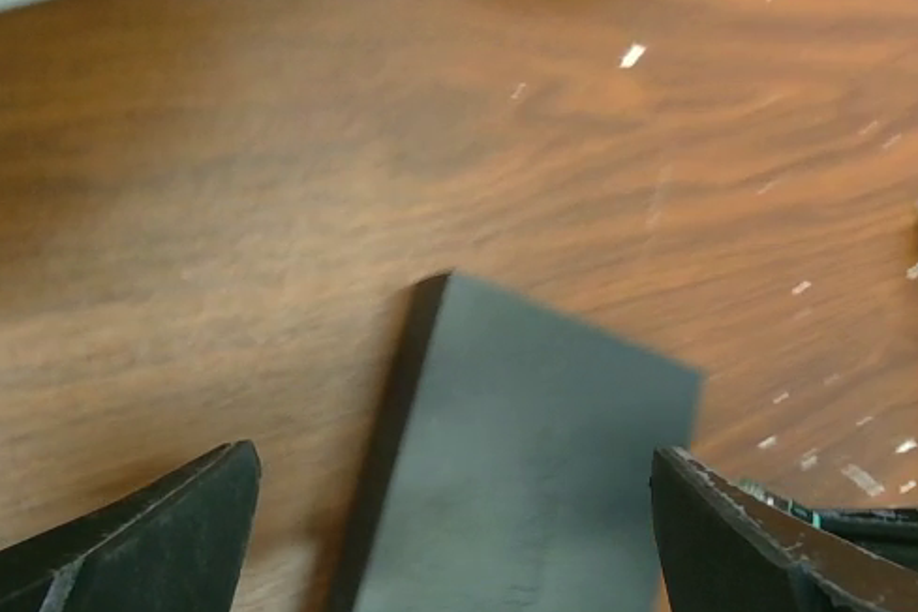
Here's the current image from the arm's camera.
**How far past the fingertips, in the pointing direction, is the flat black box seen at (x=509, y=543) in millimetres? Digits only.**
16

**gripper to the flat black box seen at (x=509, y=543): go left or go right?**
right

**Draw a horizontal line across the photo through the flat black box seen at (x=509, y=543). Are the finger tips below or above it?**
above

